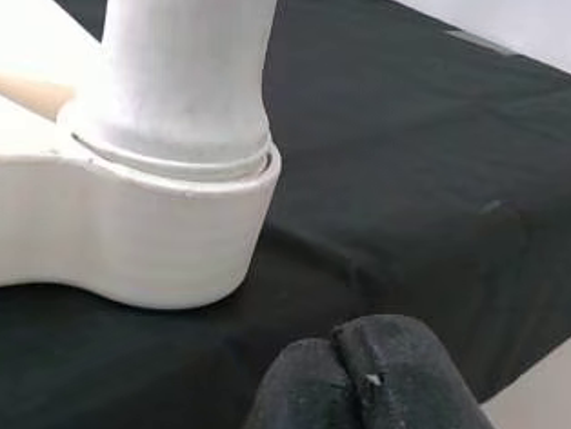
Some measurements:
What is the depth value of the spot at (217,320)? Measure in millimeters. A rough figure will do. Leave out the unit. 210
Estimate the distance between the camera and the spot at (340,369). Measure in millimeters. A rough figure will do. Leave out the unit. 79
How far off is the spot at (459,264) from whoever took this picture? Measure in millimeters. A rough figure will do. Leave out the unit. 302
